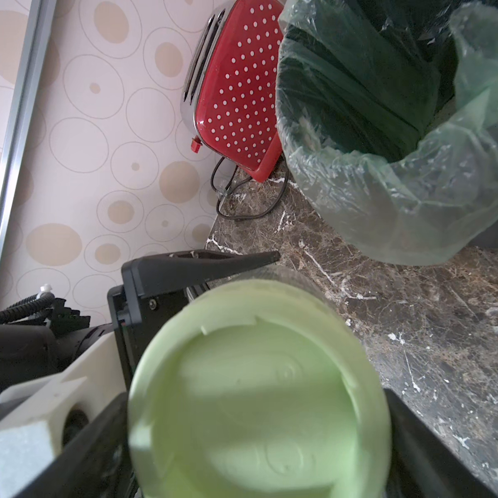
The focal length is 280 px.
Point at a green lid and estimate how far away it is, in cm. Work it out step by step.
Location: (260, 412)
Opposite edges: (130, 388), (381, 388)
Apparent size = 381 - 130 = 251 px
Physical size ≈ 6.4 cm
Distance from the camera = focal length * physical size / apparent size = 280 * 6.4 / 251 = 7.1 cm
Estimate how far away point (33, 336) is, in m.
0.18
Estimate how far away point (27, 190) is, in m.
0.57
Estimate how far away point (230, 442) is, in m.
0.08
